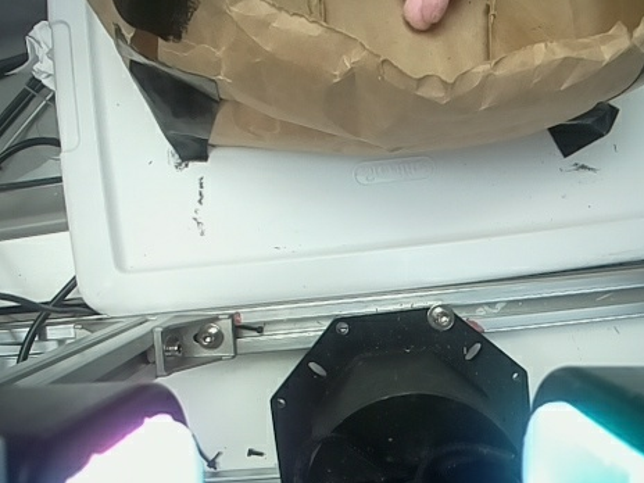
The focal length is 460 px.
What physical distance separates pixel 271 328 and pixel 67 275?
0.430 feet

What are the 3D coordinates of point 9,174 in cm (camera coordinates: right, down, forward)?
(-20.2, -4.3, 29.2)

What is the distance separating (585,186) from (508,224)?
5.2 centimetres

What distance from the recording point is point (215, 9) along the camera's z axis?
143mm

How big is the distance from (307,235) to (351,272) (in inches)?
1.36

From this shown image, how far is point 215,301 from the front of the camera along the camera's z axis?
0.274 meters

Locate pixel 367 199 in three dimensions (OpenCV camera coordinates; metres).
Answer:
(0.027, -0.025, 0.273)

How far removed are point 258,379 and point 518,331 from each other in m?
0.157

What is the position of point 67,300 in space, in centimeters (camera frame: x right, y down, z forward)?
(-15.6, 3.6, 28.0)

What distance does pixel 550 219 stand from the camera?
264 millimetres

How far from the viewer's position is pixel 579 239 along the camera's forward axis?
259 millimetres

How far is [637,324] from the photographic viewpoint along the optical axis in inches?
10.29

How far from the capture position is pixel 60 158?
29.0 cm

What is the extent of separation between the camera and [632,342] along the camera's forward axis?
26.0cm

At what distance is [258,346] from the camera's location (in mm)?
271

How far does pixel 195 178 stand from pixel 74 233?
8.2 centimetres

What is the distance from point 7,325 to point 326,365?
0.201 meters

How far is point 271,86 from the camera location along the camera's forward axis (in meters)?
0.158
